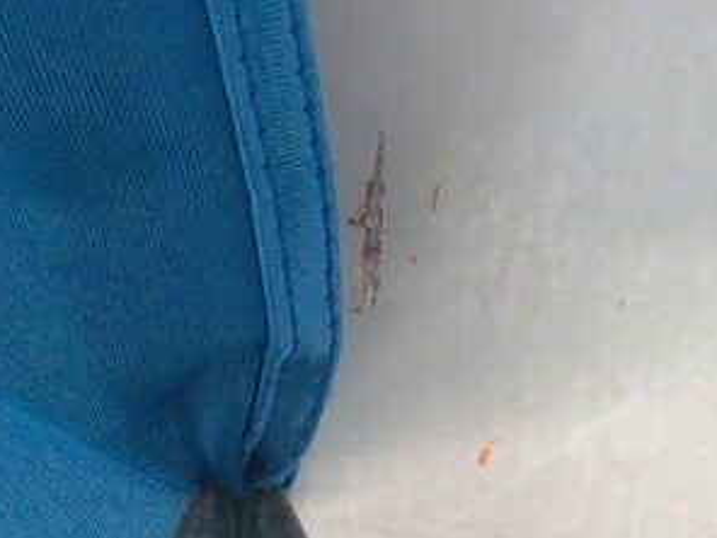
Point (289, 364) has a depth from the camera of 133mm.
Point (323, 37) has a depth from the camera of 111mm.
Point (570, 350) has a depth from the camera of 137mm.
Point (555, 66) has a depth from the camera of 115mm.
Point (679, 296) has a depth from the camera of 133mm.
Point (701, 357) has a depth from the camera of 139mm.
